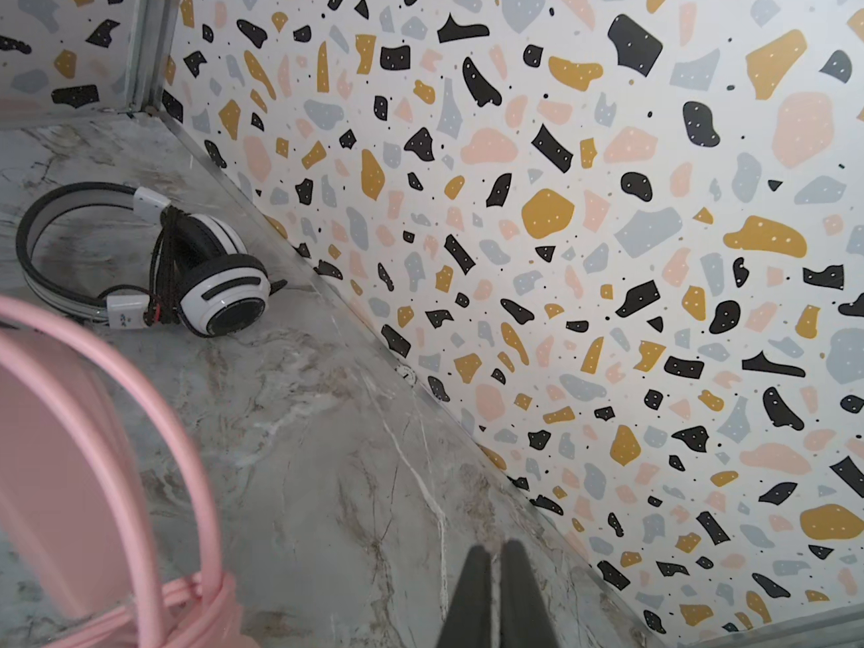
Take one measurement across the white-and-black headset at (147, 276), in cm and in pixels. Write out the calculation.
True size ~ 15.3 cm
Edges: (142, 327), (157, 193)
Apparent size = sqrt((157 - 142)**2 + (327 - 193)**2) = 135 px
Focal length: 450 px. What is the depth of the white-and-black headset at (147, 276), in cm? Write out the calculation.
Distance from the camera = focal length * true size / apparent size = 450 * 15.3 / 135 = 51.0 cm
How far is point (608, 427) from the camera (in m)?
0.627
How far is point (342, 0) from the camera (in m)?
0.535
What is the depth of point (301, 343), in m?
0.615
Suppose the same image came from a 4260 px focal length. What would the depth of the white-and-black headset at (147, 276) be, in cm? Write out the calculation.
Distance from the camera = focal length * true size / apparent size = 4260 * 15.3 / 135 = 482.8 cm
